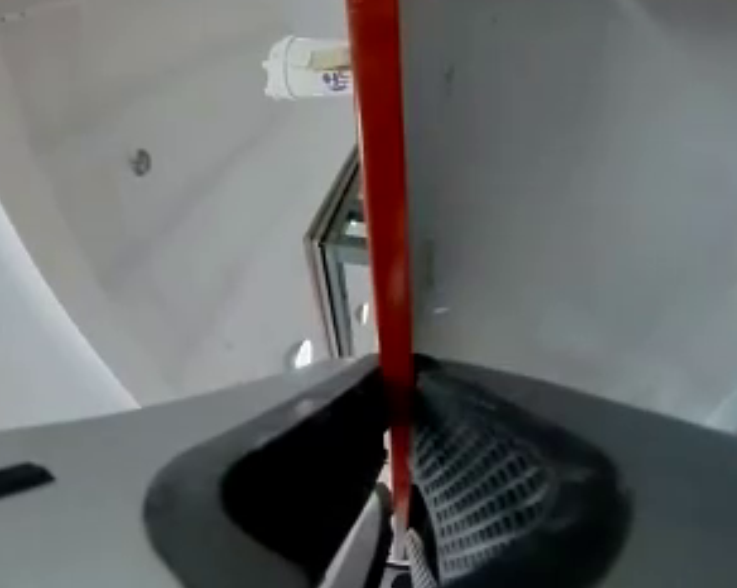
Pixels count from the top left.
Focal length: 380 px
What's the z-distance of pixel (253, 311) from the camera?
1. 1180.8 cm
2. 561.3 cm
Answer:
2.
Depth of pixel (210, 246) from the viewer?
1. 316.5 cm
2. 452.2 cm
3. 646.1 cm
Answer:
2.
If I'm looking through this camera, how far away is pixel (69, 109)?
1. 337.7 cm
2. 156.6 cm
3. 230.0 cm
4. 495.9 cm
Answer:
3.
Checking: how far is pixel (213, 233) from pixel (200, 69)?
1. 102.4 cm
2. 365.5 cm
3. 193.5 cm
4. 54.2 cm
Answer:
3.
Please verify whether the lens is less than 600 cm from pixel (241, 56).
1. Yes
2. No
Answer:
1.
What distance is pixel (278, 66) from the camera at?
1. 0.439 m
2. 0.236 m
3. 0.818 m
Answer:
1.
